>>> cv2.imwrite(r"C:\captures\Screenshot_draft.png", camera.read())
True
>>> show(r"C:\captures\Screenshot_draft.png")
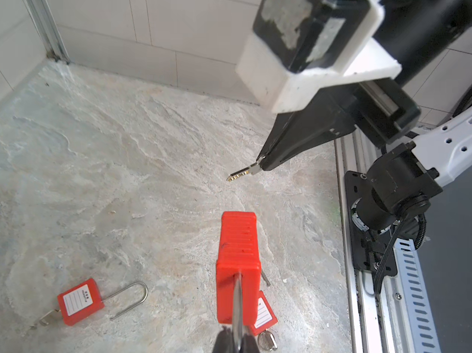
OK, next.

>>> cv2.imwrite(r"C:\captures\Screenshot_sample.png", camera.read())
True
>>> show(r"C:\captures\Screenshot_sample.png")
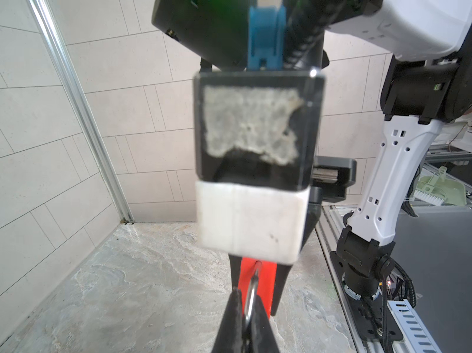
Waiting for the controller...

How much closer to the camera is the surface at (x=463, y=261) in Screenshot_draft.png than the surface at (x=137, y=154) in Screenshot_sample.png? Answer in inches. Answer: 10.8
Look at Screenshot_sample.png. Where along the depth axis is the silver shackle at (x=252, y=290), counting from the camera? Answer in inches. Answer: 3.5
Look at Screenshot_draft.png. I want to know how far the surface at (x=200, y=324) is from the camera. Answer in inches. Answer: 13.3
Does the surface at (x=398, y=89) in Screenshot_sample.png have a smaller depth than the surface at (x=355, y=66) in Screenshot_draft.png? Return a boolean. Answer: False
